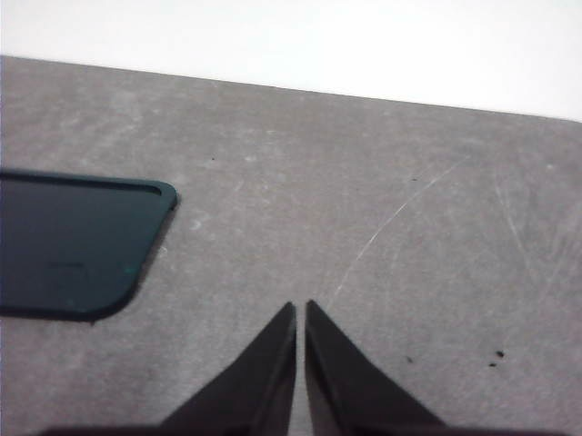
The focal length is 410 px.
Query: The distance from the gripper fingertips to the flat glossy black tray at pixel x=74, y=246 is what? Give it in mm. Format: JSON
Result: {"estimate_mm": 243}
